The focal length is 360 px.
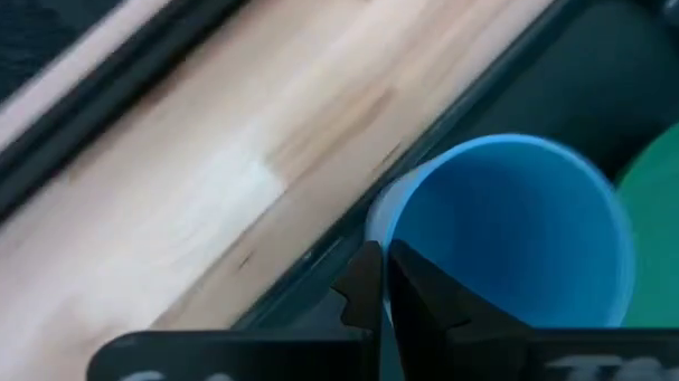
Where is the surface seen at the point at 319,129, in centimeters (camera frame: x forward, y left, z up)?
(21.5, 1.2, 3.6)

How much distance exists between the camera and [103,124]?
199 mm

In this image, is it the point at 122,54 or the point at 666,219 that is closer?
the point at 122,54

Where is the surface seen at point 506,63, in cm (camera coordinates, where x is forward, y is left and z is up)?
(22.1, -10.4, 7.9)

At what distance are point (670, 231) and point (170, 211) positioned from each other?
31.1 centimetres

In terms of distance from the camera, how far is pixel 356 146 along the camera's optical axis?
21.7 cm

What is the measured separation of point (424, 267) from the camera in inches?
3.29

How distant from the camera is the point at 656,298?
0.745 feet

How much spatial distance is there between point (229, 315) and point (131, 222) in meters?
0.076

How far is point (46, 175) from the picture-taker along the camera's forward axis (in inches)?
7.72

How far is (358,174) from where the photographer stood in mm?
217

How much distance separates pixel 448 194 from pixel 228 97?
13.3 cm

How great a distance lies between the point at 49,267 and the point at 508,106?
281mm

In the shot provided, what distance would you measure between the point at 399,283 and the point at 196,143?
0.163m

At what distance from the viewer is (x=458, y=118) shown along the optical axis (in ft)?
0.717

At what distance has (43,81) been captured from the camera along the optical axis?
190 millimetres

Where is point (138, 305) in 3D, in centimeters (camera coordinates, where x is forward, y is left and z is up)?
(20.4, 11.3, -6.5)

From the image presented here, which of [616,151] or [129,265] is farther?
[616,151]

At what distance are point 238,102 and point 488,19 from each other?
0.537ft

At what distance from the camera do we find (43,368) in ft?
0.652
